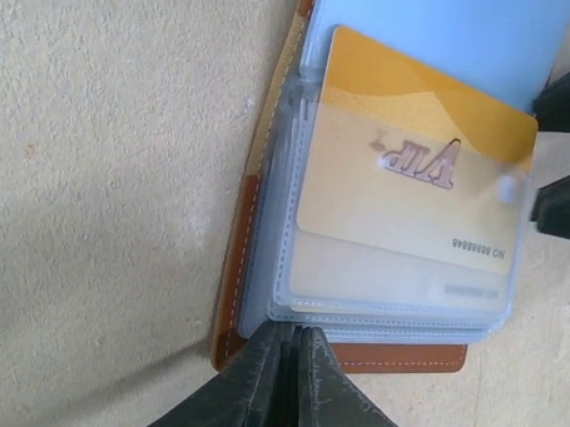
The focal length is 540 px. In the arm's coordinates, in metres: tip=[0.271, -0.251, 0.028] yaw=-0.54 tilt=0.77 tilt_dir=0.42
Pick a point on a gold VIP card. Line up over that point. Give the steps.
Gold VIP card: pixel (417, 163)
Going straight down, the gripper lands at: (263, 312)
Gap right in the picture ≈ 0.039 m
Gap up in the picture ≈ 0.046 m
Picture right, in the arm's axes = (cos(yaw), sin(yaw)) = (cos(-0.54), sin(-0.54)) = (0.858, -0.514)
Picture up, in the arm's axes = (-sin(yaw), cos(yaw)) = (0.514, 0.858)
Move = gap right × picture right + gap up × picture up = 0.039 × (0.858, -0.514) + 0.046 × (0.514, 0.858) = (0.057, 0.019) m
New position = tip + move = (0.271, -0.251) + (0.057, 0.019) = (0.328, -0.232) m
Length of the move = √(0.057² + 0.019²) = 0.060 m
Lined up before the move (within 0.02 m)? 0.060 ≥ 0.02, so no
